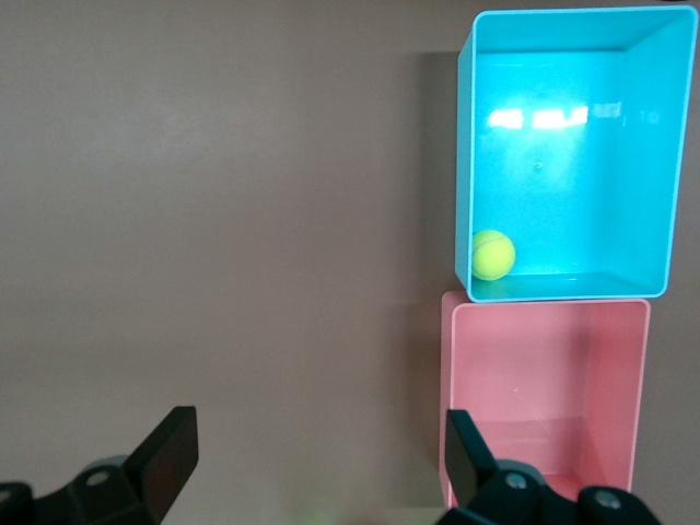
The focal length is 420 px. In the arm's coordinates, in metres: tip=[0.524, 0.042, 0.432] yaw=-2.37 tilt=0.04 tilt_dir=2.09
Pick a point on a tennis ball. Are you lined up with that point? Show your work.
Tennis ball: pixel (492, 248)
Where the gripper would land: (344, 260)
Gap right in the image ~ 0.186 m
Gap up in the image ~ 0.021 m
Image right, in the arm's axes = (cos(yaw), sin(yaw)) = (cos(-2.37), sin(-2.37)) = (-0.717, -0.697)
Image up, in the arm's axes = (-sin(yaw), cos(yaw)) = (0.697, -0.717)
Move = gap right * image right + gap up * image up = 0.186 * (-0.717, -0.697) + 0.021 * (0.697, -0.717) = (-0.119, -0.145) m
Target = tip + move = (0.524, 0.042) + (-0.119, -0.145) = (0.405, -0.103) m
Length of the move = sqrt((-0.119)**2 + (-0.145)**2) = 0.188 m
Lined up (within 0.02 m)? 0.188 >= 0.02, so no
